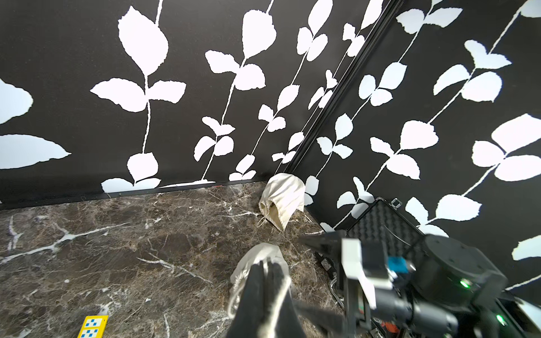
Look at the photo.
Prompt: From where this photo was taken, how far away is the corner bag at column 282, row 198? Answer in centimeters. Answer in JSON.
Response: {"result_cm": 69.6}

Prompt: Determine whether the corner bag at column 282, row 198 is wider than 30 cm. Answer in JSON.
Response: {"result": false}

